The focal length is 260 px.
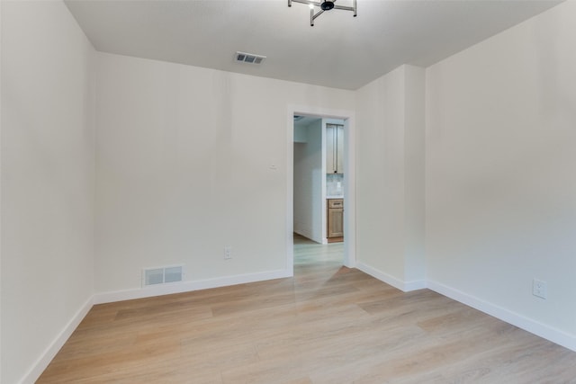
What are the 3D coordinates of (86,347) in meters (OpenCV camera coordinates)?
(-1.39, 1.08, 1.80)

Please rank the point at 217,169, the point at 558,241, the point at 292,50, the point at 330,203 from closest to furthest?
the point at 558,241 < the point at 292,50 < the point at 217,169 < the point at 330,203

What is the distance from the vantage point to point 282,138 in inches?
124

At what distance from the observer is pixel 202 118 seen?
2789 millimetres

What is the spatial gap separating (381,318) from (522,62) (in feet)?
7.65

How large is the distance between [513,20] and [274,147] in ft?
7.63

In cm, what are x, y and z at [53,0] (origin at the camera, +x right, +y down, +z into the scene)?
(-149, -122, 166)

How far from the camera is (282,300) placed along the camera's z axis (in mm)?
2543

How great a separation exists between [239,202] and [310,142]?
3124 millimetres

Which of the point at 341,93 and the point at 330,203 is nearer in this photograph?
the point at 341,93

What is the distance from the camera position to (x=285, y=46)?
7.73 feet

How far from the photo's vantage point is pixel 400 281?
2797 millimetres

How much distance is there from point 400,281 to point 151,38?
333cm

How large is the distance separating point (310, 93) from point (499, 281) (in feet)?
8.89

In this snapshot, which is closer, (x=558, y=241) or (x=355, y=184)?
(x=558, y=241)

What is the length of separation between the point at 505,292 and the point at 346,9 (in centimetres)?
250

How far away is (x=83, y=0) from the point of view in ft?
5.78

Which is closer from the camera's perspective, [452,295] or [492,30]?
[492,30]

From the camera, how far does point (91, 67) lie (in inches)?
91.9

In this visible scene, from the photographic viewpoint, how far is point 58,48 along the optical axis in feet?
5.78

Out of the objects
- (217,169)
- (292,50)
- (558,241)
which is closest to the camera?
(558,241)

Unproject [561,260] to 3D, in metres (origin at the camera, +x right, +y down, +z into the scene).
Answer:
(1.93, 0.48, 1.84)

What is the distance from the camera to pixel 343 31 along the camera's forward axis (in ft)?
6.97
